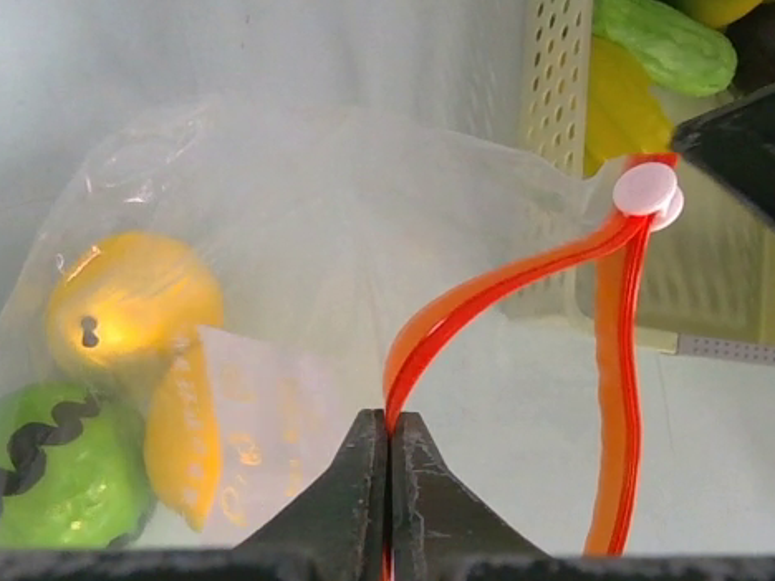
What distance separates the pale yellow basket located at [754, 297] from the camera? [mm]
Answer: 465 mm.
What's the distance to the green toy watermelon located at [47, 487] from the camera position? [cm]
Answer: 26.5 cm.
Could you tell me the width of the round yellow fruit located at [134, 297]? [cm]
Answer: 7.4 cm.
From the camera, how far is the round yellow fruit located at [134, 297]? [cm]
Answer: 28.7 cm.
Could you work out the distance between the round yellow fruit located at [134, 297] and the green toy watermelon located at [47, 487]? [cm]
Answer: 8.0 cm.
